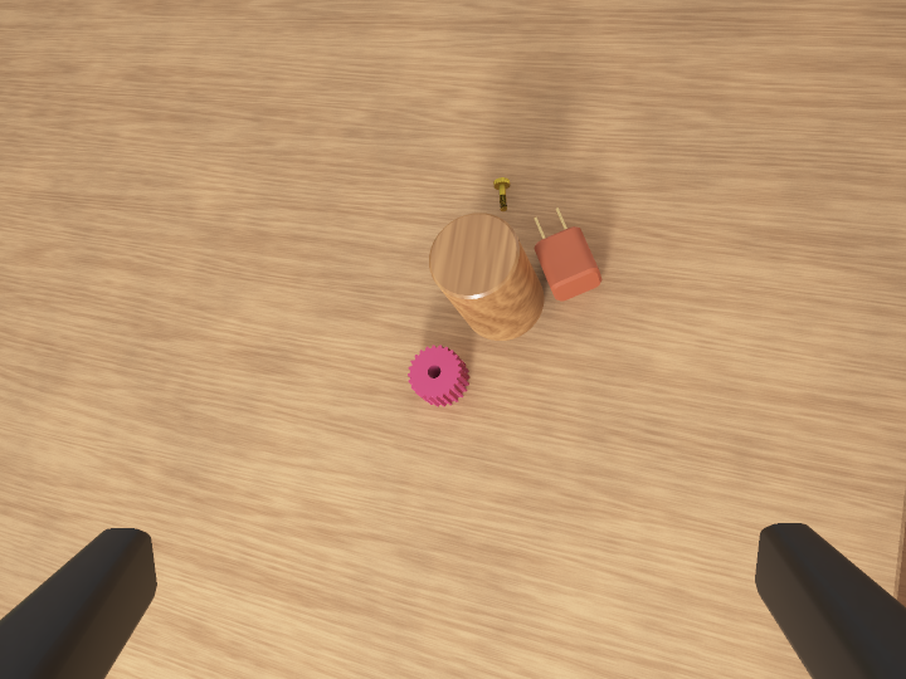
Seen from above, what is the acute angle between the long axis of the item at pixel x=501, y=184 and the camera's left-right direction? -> 87°
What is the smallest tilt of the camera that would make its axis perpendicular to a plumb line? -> 65°
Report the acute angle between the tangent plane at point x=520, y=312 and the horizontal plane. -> 90°
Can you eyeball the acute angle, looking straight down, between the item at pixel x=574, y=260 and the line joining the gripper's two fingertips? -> 72°
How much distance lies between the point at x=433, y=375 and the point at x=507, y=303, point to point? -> 67 millimetres
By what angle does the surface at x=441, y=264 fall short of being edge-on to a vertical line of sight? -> 90°
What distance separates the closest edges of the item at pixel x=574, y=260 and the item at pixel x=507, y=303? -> 4 millimetres
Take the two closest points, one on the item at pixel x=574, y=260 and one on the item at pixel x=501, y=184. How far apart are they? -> 22 millimetres
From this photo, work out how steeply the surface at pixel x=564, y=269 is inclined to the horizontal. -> 0°
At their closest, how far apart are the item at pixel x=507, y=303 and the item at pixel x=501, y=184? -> 32 millimetres
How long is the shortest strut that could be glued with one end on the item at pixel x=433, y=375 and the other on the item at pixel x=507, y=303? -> 17 millimetres
